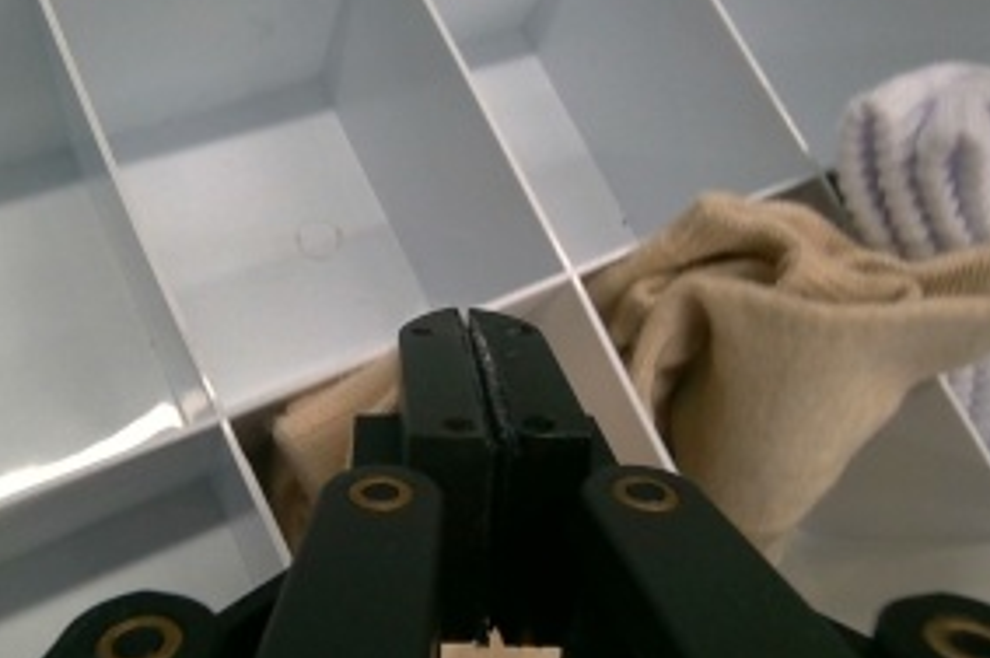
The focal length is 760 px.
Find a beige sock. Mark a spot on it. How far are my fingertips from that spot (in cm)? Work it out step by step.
Where the fingertips would meet: at (457, 407), depth: about 11.2 cm
Beige sock: at (781, 327), depth: about 11.0 cm
Forward = object depth - fingertip depth = 11.0 - 11.2 = -0.2 cm
Right of the fingertips: about 4.7 cm
Down from the fingertips: about -1.2 cm
Total distance = sqrt(forward^2 + right^2 + down^2) = sqrt((-0.2)^2 + 4.7^2 + (-1.2)^2) = 4.9 cm
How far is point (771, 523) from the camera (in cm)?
13.3
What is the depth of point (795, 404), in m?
0.116
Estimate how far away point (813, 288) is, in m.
0.114
